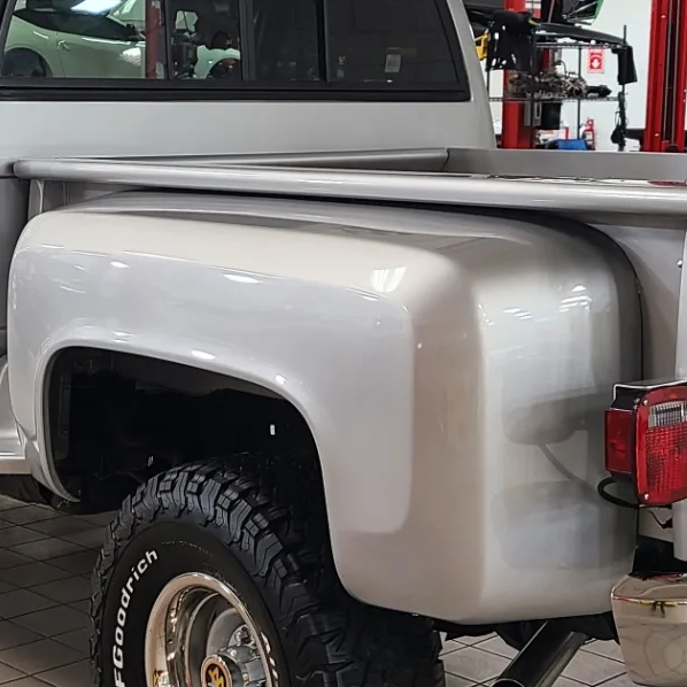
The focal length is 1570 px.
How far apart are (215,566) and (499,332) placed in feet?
2.67

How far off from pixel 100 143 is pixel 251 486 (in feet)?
4.46

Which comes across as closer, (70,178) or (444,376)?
(444,376)

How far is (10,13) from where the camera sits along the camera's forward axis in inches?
150

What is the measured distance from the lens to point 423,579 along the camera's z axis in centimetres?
252

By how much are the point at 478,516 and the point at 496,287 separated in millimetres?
356

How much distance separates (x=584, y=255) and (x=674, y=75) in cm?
1025

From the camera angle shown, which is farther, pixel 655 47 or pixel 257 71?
pixel 655 47

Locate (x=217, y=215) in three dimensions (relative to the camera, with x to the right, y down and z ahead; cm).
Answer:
(-25, -25, 308)

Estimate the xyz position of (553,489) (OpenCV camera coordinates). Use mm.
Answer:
(330, 230, 2485)

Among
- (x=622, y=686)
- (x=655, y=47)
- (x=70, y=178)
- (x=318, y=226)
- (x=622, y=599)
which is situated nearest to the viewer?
(x=622, y=599)

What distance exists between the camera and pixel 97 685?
10.7 ft

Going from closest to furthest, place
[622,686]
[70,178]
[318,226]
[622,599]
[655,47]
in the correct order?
1. [622,599]
2. [318,226]
3. [70,178]
4. [622,686]
5. [655,47]

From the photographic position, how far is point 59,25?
390cm

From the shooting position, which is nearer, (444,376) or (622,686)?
(444,376)

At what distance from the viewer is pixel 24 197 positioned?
3.79m

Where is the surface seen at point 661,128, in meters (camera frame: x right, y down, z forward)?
(2.53, -1.72, 12.47)

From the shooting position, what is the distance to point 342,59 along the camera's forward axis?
447 centimetres

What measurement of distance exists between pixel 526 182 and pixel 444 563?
0.63 meters

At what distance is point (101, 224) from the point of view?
3.25m

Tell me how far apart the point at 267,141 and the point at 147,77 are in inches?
15.5

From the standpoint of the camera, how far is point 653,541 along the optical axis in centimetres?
261

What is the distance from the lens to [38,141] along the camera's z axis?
381 cm
